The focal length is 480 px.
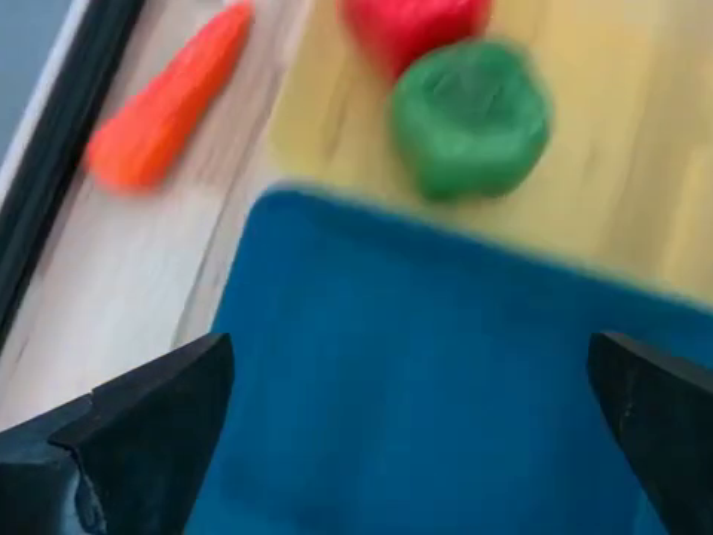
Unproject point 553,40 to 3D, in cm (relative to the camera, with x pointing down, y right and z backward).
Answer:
(-14.4, 12.5, -30.2)

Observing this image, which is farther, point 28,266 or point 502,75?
point 28,266

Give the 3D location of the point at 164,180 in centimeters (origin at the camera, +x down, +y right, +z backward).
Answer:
(-5.4, -11.9, -30.0)

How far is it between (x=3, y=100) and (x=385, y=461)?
32.8cm

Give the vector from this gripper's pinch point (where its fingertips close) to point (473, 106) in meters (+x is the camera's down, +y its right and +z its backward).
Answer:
(-0.094, 0.041, -0.110)

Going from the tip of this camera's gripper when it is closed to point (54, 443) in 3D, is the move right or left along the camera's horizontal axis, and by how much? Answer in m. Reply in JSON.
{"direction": "left", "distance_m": 0.051}

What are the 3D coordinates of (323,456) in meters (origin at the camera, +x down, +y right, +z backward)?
(0.109, -0.019, -0.275)

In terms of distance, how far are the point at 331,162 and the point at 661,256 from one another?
0.206 metres

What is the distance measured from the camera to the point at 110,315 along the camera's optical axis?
0.952ft

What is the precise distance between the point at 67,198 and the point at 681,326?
13.95 inches

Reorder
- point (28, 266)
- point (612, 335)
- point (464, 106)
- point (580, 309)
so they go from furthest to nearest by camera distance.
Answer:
point (28, 266) > point (580, 309) > point (464, 106) > point (612, 335)

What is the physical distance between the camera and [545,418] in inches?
10.77

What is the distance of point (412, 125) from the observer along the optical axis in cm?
22.2

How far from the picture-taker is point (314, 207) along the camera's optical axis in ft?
0.802

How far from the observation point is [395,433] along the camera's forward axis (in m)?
0.275

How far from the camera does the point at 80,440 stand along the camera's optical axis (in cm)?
6.1

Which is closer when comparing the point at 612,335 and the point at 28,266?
the point at 612,335

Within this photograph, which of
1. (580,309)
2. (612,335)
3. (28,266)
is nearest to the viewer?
(612,335)

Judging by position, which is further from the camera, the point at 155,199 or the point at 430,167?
the point at 155,199

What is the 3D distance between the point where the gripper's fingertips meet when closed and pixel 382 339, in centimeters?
17.5

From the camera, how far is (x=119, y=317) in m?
0.290

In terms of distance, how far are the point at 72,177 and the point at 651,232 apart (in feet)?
1.167

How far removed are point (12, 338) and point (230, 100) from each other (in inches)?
7.70

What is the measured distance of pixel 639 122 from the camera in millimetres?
293

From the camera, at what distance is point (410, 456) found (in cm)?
27.3

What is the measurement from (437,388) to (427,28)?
191 mm

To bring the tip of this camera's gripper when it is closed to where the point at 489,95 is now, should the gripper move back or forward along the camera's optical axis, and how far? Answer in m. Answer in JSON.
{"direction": "forward", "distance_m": 0.110}
